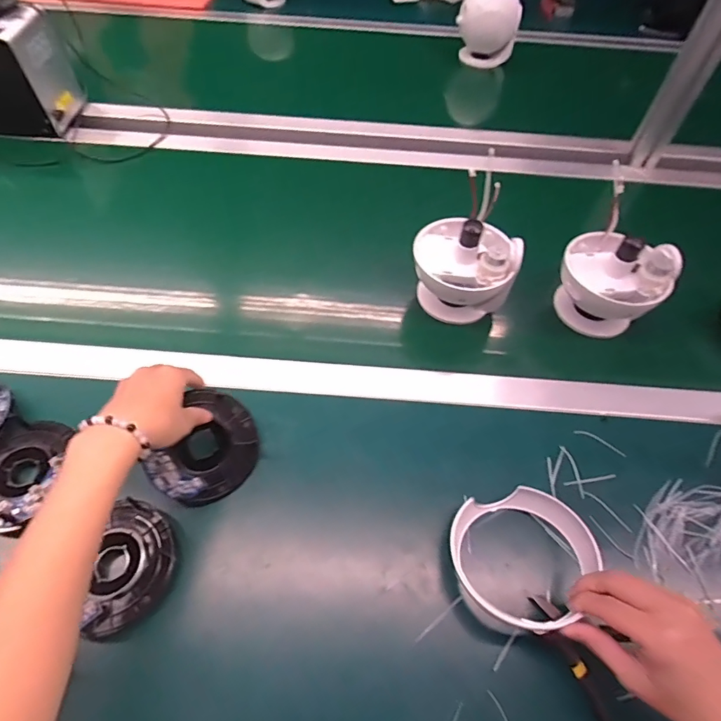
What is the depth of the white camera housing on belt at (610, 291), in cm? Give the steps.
Edges: (560, 270), (682, 270)
Actual size ~ 14.6 cm
Apparent size = 682 - 560 = 122 px
Focal length ~ 450 px
Distance = focal length * actual size / apparent size = 450 * 14.6 / 122 = 53.9 cm
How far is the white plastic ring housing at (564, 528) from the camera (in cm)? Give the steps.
Edges: (451, 560), (603, 561)
Actual size ~ 12.9 cm
Apparent size = sqrt((603 - 451)**2 + (561 - 560)**2) = 152 px
Distance = focal length * actual size / apparent size = 450 * 12.9 / 152 = 38.2 cm
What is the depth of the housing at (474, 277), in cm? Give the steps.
Edges: (412, 253), (524, 253)
Actual size ~ 13.3 cm
Apparent size = 524 - 412 = 112 px
Distance = focal length * actual size / apparent size = 450 * 13.3 / 112 = 53.4 cm
